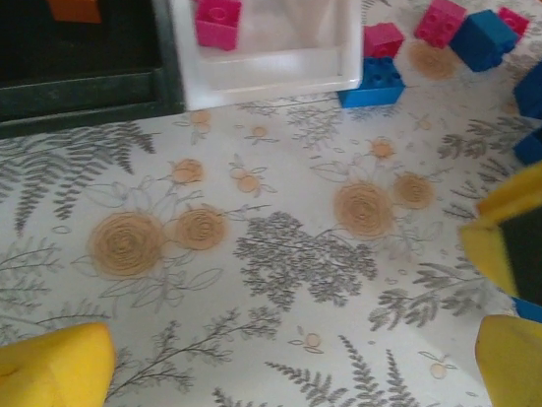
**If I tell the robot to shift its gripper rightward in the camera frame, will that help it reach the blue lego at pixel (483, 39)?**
yes

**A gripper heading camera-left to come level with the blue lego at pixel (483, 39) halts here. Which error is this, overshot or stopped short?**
overshot

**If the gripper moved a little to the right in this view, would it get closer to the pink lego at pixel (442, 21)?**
yes

